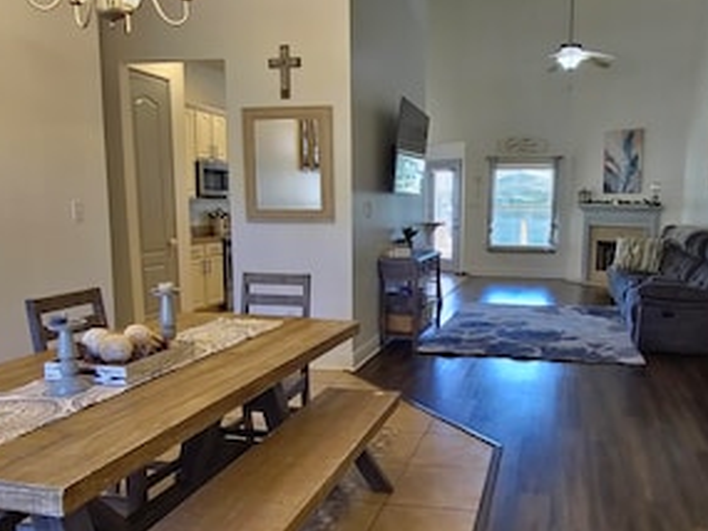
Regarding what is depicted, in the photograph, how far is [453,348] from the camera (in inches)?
210

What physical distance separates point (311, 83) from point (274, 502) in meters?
3.51

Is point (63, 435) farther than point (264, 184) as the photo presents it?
No

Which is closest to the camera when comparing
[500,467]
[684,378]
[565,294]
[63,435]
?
[63,435]

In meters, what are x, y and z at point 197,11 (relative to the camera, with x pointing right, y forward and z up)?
(-1.06, 4.98, 1.80)

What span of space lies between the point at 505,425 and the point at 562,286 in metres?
6.12

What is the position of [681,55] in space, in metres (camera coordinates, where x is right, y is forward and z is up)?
(4.57, 8.66, 2.88)

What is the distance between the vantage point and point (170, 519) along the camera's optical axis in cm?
170

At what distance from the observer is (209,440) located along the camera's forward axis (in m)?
2.63

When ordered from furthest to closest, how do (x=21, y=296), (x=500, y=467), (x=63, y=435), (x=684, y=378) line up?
(x=684, y=378) → (x=21, y=296) → (x=500, y=467) → (x=63, y=435)

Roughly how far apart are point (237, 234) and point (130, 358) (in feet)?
9.68

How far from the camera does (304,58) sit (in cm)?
473

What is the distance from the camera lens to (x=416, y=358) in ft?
16.7

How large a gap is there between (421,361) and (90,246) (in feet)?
7.92

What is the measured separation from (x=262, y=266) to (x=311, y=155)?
91 centimetres

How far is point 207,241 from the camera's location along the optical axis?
22.7 ft

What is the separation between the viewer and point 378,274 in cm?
544

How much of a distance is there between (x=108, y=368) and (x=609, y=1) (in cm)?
940

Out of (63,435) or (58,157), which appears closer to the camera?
(63,435)

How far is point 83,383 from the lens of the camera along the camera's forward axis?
1983mm

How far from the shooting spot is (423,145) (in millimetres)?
6472

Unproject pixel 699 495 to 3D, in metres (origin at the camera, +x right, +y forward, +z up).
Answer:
(1.52, 2.63, -1.01)

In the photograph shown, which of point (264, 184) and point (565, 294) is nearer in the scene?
point (264, 184)
